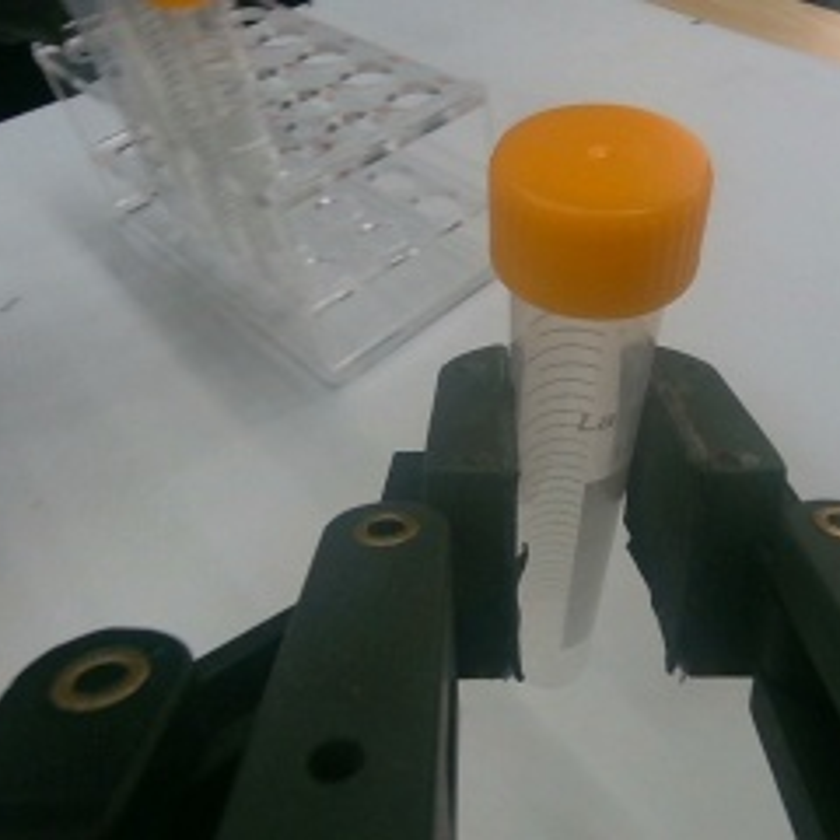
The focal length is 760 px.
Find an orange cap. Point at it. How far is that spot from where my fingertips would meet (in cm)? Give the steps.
Where the fingertips would meet: at (577, 464), depth ≈ 11.2 cm
Orange cap: at (603, 173), depth ≈ 6.0 cm
Forward = object depth - fingertip depth = 6.0 - 11.2 = -5.2 cm
Right of the fingertips ≈ -0.2 cm
Down from the fingertips ≈ -2.6 cm
Total distance = √(forward² + right² + down²) = √((-5.2)² + (-0.2)² + (-2.6)²) = 5.8 cm
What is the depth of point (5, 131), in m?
0.382
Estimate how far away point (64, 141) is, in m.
0.372
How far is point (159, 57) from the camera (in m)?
0.210
